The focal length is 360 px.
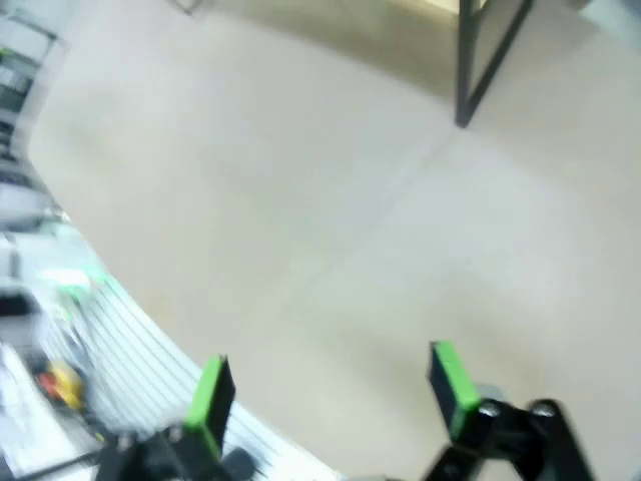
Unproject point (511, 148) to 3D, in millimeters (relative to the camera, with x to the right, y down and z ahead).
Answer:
(175, -91, 292)

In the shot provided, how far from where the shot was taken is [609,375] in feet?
0.81

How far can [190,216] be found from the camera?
0.41 m

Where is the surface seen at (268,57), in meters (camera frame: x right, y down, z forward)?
(-0.061, -0.222, 0.378)

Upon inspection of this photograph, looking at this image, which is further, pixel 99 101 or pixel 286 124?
pixel 99 101

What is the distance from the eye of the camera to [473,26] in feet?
0.51

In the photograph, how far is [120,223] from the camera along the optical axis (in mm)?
461

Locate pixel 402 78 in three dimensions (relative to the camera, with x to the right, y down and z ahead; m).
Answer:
(0.081, -0.169, 0.327)

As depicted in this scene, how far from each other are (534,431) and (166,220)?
44.0 cm

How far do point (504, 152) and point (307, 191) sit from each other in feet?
0.64

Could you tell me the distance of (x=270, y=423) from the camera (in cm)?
37.4

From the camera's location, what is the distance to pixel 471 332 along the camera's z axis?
30.3 centimetres

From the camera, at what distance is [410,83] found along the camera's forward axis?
324mm

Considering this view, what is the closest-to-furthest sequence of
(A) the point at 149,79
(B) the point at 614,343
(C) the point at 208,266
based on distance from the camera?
(B) the point at 614,343
(C) the point at 208,266
(A) the point at 149,79

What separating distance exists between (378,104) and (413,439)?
0.34 metres

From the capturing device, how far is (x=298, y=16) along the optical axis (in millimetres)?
365

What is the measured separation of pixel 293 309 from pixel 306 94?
22.6cm

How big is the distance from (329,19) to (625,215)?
373 millimetres

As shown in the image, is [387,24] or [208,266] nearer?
[387,24]

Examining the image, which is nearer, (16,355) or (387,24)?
(387,24)

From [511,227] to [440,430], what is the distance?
0.668 ft

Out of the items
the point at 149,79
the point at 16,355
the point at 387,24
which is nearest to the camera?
the point at 387,24

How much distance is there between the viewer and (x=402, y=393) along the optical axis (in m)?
0.32
